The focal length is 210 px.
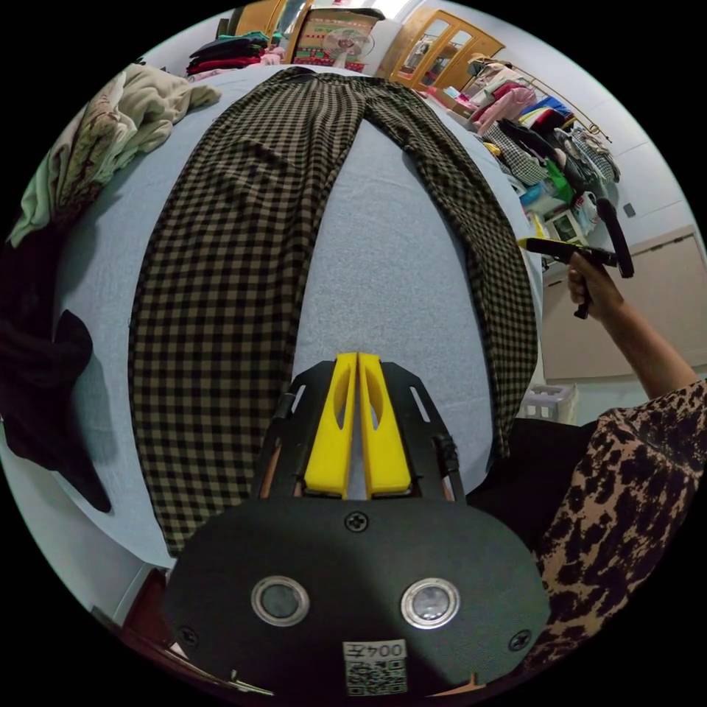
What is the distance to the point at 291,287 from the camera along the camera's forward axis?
0.161 meters

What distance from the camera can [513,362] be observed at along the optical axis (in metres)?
0.249

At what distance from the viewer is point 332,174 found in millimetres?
185

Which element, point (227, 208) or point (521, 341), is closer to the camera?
point (227, 208)

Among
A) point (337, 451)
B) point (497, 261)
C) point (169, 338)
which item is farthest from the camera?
point (497, 261)

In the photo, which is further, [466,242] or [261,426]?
[466,242]

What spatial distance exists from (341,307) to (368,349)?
4.6 centimetres

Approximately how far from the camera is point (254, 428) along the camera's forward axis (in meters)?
0.151

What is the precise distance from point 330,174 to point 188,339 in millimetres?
232

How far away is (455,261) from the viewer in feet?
0.777

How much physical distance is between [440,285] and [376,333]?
107mm

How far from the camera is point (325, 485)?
0.199ft

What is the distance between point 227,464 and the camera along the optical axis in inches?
5.60

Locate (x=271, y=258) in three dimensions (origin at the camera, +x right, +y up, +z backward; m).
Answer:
(-0.077, 0.091, -0.167)

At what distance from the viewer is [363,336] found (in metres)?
0.191

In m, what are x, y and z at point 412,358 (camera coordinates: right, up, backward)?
(0.058, 0.001, -0.204)

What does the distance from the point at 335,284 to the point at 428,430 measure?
0.154 m

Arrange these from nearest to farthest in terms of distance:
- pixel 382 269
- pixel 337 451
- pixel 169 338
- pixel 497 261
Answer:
pixel 337 451, pixel 169 338, pixel 382 269, pixel 497 261

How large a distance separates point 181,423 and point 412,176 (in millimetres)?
418

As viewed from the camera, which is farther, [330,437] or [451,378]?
[451,378]

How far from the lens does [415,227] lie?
22.3 cm

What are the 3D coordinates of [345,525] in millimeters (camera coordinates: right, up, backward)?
(-3, -44, -45)

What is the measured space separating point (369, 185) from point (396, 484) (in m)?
0.303
